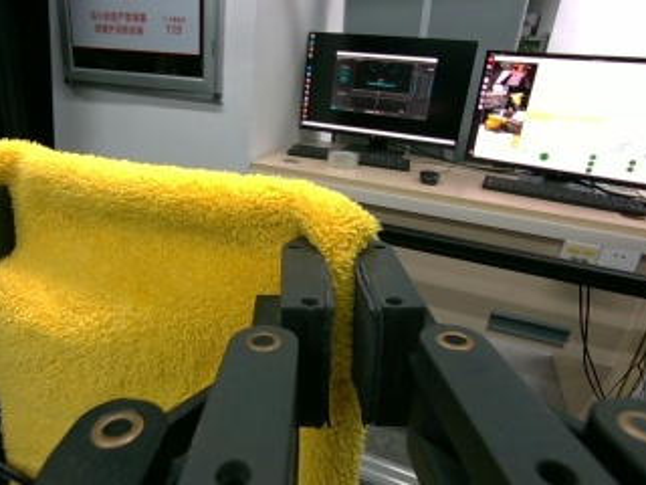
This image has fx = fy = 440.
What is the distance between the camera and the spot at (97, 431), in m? Roughly 0.051 m from the viewpoint.
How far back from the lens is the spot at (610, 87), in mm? 1326 mm or so.
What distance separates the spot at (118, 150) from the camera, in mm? It's 1538 mm away.
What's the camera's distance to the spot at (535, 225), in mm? It's 1195 mm away.
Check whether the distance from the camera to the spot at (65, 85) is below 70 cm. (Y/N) N
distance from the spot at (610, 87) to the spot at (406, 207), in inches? Best guess: 27.4 in.
